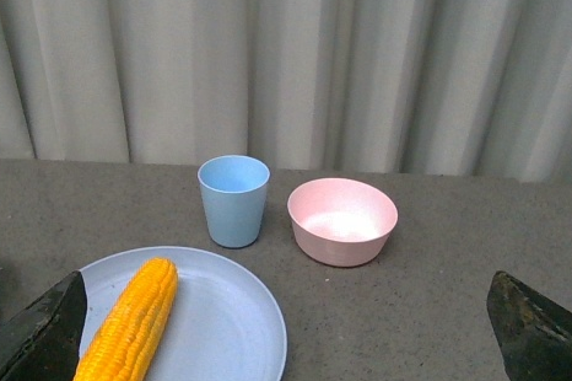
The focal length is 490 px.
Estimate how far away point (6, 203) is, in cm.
62.5
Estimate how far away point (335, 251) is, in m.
0.505
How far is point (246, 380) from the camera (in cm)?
39.5
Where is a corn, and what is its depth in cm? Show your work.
Location: (112, 368)
Edges: (100, 329), (154, 352)
Span in the image = √((154 − 100)² + (352 − 329)²) = 59 px
Real span ≈ 4.7 cm
Distance = focal length × real span ÷ span in the image = 490 × 4.7 ÷ 59 = 39.0 cm
